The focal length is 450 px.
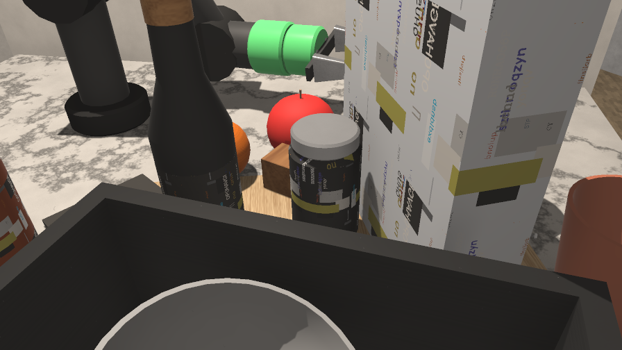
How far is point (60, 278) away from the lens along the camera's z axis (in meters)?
0.263

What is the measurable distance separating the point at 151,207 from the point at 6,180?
166 millimetres

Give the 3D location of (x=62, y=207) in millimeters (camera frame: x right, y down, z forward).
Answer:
(-261, 35, 476)

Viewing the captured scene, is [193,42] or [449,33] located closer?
[449,33]

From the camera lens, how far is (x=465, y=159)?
0.242 m

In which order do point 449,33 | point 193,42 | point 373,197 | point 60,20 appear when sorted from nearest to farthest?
point 449,33
point 193,42
point 373,197
point 60,20

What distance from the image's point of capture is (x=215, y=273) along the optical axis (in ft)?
0.971

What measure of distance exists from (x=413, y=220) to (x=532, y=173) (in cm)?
8.7

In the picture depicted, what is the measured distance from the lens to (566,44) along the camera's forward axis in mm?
216

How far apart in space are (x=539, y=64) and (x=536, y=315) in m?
0.126

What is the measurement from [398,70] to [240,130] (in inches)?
9.06

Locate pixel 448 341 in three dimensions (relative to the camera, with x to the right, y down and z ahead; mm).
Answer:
(80, 96, 261)

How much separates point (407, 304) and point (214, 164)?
15.8 centimetres

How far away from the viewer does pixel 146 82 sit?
74.8 cm

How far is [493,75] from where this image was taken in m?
0.216

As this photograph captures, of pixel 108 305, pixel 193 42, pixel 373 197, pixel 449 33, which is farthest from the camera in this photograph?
pixel 373 197

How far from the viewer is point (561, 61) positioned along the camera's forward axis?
0.725ft

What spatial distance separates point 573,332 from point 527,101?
114 millimetres

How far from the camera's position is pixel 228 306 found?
25.9 centimetres

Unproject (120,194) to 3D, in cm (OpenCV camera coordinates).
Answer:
(-12.2, 1.3, 29.0)

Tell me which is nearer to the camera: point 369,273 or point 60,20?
point 369,273

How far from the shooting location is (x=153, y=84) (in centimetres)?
74.0

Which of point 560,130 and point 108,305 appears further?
point 108,305
